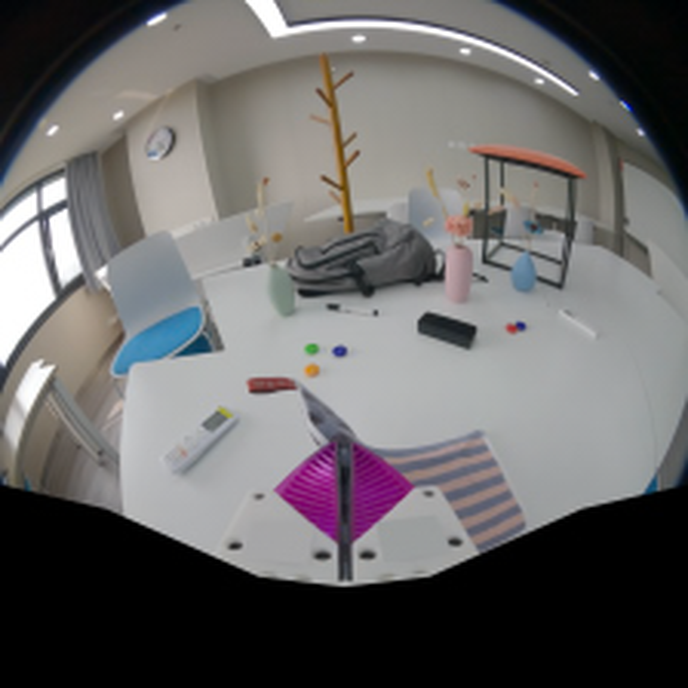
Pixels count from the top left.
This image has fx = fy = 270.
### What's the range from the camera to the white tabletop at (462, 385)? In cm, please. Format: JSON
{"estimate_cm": 44.8}

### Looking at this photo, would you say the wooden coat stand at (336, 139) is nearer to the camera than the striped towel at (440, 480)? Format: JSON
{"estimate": false}

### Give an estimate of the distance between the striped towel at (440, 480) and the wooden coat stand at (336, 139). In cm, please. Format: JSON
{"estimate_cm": 130.6}

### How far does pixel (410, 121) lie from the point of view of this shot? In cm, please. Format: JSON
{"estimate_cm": 191.3}

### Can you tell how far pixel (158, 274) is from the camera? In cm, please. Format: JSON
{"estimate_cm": 93.5}

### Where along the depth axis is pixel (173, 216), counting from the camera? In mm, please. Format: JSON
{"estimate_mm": 2031}

